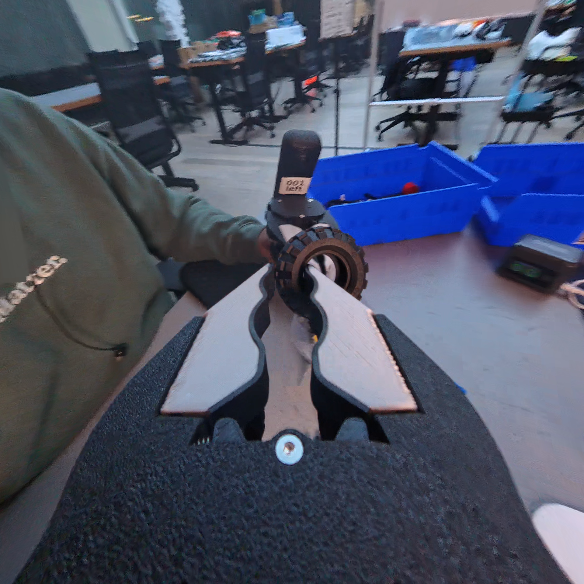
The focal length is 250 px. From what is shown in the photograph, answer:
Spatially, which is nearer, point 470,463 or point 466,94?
point 470,463

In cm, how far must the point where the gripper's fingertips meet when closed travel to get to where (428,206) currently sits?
38.0

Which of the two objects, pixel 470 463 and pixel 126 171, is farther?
pixel 126 171

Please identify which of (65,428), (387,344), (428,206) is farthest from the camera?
(428,206)

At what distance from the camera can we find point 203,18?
185.71 inches

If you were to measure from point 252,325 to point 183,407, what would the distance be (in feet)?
0.115

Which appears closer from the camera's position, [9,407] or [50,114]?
[9,407]

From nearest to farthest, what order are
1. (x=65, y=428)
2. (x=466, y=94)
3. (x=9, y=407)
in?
1. (x=9, y=407)
2. (x=65, y=428)
3. (x=466, y=94)

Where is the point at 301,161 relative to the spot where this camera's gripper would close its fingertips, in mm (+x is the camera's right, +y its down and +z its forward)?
(11, -140, 136)

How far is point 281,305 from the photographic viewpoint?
402 mm

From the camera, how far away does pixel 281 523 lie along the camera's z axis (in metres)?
0.042

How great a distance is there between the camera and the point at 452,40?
202.4 centimetres

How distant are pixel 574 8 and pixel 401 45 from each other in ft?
7.032

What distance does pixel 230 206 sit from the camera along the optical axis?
7.070ft

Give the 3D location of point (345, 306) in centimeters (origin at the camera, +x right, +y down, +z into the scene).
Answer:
(2.2, 0.6, 10.1)

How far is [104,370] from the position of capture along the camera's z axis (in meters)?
0.318

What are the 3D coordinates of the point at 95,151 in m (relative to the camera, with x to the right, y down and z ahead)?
(-0.273, -0.194, 0.340)

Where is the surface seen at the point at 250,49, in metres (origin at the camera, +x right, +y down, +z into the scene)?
(-0.442, -2.601, 2.628)

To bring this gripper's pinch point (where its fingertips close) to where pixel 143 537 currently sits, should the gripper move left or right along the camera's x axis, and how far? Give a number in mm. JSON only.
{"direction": "left", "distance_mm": 24}

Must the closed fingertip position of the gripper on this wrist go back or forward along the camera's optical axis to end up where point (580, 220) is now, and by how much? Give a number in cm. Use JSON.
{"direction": "forward", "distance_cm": 22.0}

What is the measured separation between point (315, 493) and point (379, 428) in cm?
2.4

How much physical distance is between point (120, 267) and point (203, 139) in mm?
4089

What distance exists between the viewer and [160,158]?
196.2cm

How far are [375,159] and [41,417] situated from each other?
69.0 centimetres

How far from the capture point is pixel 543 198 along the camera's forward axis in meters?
0.358

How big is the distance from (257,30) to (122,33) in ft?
7.905

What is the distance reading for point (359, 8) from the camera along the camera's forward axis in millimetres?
3691
